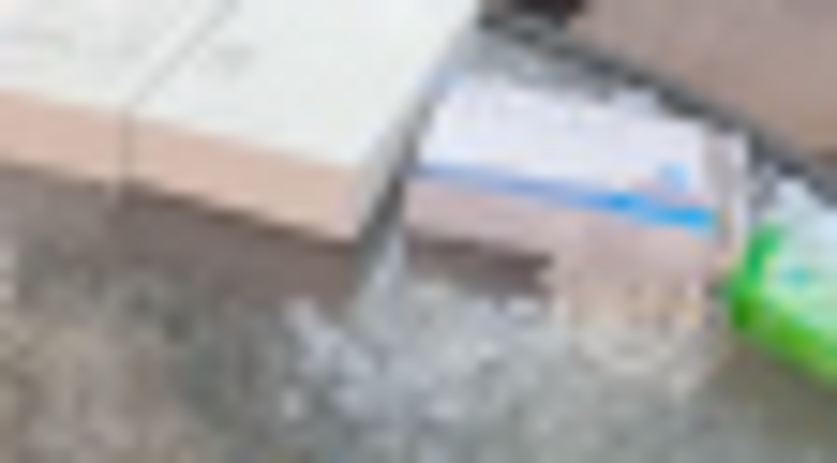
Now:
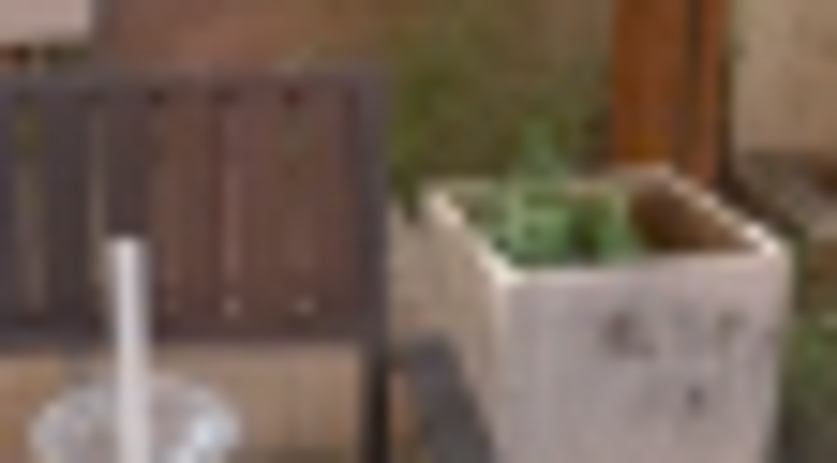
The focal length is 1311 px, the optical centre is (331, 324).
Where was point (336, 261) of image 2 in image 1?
out of view
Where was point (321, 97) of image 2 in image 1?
out of view
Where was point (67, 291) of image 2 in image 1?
out of view
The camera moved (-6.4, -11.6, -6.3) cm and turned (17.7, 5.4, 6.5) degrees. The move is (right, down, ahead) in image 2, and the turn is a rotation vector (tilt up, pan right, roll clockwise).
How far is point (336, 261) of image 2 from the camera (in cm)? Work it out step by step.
In image 1: out of view, so can't triangulate
Depth by eye: about 119.7 cm
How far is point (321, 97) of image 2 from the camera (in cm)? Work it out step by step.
In image 1: out of view, so can't triangulate
Depth by eye: about 117.1 cm
